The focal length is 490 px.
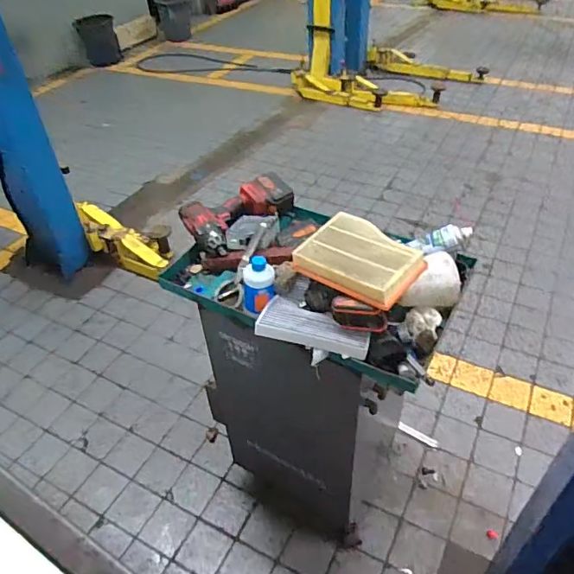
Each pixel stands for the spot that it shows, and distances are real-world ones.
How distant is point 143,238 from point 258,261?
1787mm

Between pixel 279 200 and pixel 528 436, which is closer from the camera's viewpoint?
pixel 279 200

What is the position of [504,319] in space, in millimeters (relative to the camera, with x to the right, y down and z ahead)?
(1012, 151, 2298)

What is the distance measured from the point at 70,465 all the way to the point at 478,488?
1486 mm

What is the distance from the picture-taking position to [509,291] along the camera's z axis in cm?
243.7

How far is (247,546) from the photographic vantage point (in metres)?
1.592

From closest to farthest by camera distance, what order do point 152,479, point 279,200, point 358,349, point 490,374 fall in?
point 358,349, point 279,200, point 152,479, point 490,374

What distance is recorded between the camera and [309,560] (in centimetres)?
155.4

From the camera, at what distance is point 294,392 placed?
1.464m

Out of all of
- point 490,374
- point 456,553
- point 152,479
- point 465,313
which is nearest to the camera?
point 456,553

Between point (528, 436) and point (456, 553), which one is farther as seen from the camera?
point (528, 436)

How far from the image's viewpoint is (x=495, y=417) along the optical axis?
1.903 meters

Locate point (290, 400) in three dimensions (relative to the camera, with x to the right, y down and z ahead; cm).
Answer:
(1.2, 34.0, 147.5)

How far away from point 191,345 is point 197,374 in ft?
0.492

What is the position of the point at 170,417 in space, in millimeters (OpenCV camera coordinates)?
(-463, 518, 1965)

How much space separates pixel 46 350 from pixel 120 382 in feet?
1.428

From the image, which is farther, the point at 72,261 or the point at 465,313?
the point at 72,261

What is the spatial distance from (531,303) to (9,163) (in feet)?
8.453

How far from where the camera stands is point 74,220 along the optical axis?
103.02 inches

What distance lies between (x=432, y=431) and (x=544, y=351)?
2.228 feet

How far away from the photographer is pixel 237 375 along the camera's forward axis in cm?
152.4

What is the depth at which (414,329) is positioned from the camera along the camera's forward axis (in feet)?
3.491

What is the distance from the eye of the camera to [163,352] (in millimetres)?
2235
